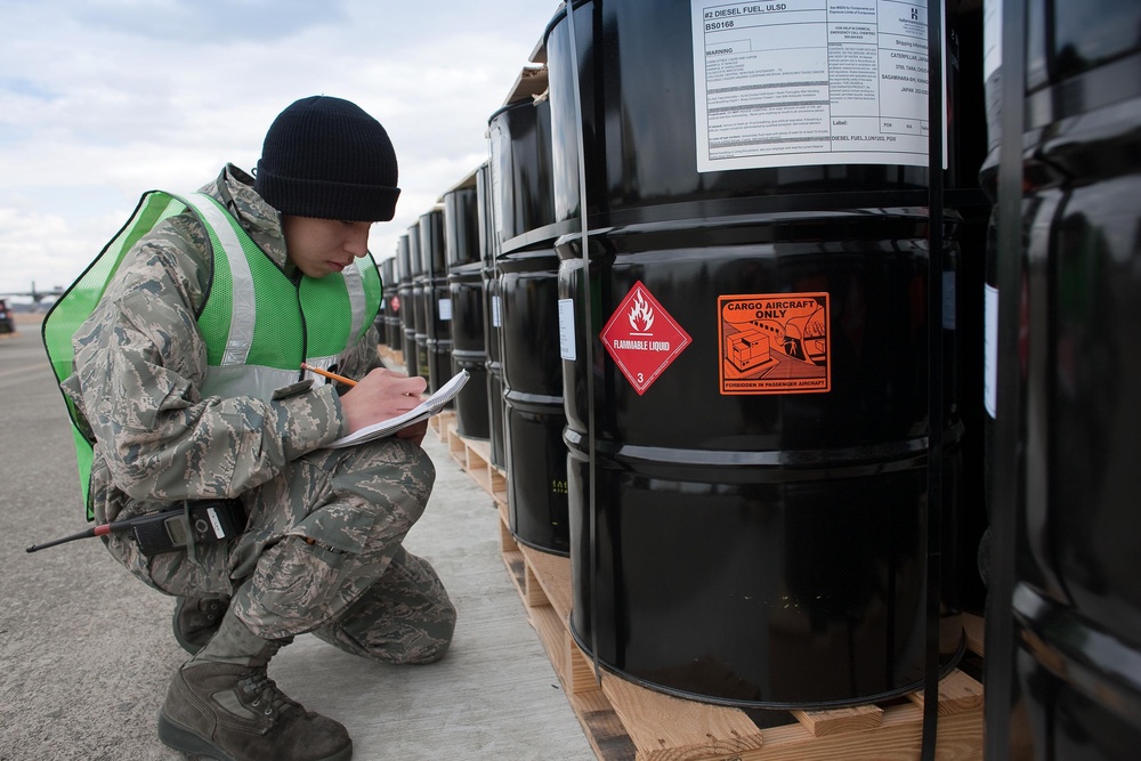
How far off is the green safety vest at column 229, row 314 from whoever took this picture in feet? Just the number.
5

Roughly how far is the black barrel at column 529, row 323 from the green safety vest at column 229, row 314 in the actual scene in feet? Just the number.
2

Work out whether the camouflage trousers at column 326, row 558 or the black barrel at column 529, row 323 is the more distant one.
black barrel

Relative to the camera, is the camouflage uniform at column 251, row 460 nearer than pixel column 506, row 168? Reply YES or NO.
YES

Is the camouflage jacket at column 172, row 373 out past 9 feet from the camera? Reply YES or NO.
NO

